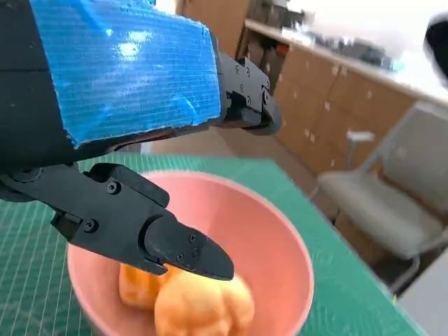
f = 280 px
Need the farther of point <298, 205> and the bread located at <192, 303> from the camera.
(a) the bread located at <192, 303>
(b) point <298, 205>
b
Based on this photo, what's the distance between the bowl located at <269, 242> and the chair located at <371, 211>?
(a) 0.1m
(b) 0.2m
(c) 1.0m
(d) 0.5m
c
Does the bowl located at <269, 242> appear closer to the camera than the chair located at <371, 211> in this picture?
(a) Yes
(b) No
a
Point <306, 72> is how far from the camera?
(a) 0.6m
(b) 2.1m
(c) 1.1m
b
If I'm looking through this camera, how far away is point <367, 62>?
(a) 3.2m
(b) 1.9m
b
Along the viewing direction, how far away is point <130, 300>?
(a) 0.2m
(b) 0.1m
a
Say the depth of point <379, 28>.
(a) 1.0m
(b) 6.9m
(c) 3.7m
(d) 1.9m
d
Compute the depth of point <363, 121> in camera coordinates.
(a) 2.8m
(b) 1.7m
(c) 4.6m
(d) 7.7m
b
